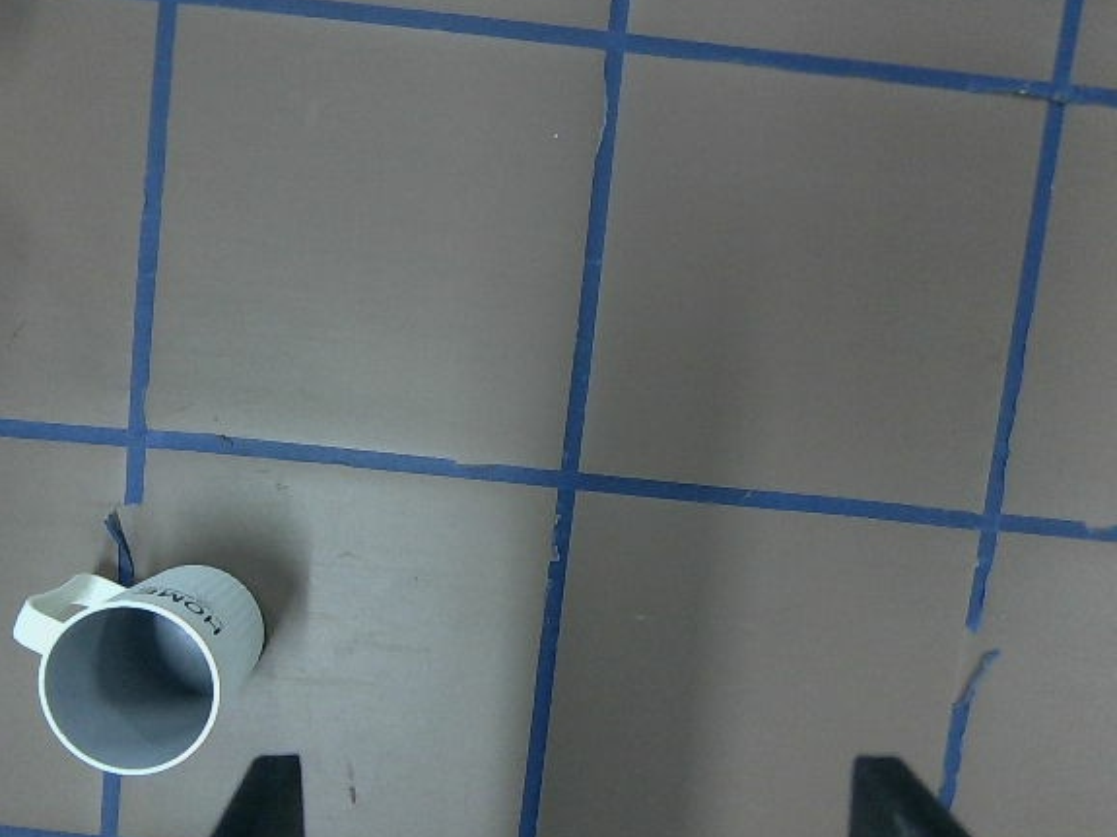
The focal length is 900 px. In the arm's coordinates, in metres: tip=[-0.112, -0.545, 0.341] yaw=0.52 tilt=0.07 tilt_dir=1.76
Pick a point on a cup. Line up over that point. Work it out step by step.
Cup: pixel (138, 665)
Spot straight below the gripper: (514, 530)
Offset right in the picture ≈ -0.209 m
Offset up in the picture ≈ -0.069 m
Picture right, in the arm's axes = (cos(yaw), sin(yaw)) = (cos(0.52), sin(0.52)) = (0.868, 0.497)
Picture up, in the arm's axes = (-sin(yaw), cos(yaw)) = (-0.497, 0.868)
Move = offset right · picture right + offset up · picture up = -0.209 · (0.868, 0.497) + (-0.069) · (-0.497, 0.868) = (-0.147, -0.164) m
Target = tip + move = (-0.112, -0.545) + (-0.147, -0.164) = (-0.259, -0.709) m
Length of the move = √((-0.147)² + (-0.164)²) = 0.220 m
Lined up already (within 0.02 m)? 0.220 ≥ 0.02, so no
